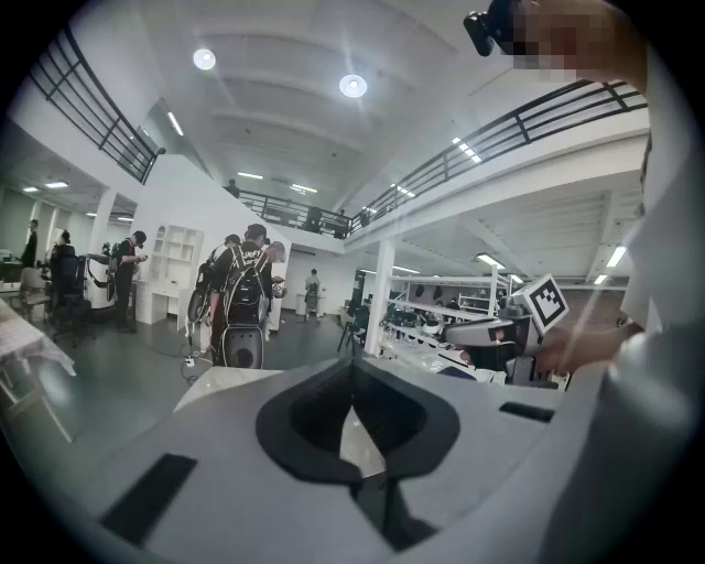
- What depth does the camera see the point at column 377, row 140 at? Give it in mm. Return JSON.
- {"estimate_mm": 4064}
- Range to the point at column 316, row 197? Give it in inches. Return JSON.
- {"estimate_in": 285.4}
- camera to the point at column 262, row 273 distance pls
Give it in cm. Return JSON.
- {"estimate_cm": 128.4}
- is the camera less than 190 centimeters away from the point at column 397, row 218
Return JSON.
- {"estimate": false}
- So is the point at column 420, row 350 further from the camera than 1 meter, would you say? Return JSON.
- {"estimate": true}
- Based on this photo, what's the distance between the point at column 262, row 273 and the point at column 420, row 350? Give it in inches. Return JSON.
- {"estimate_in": 117.5}
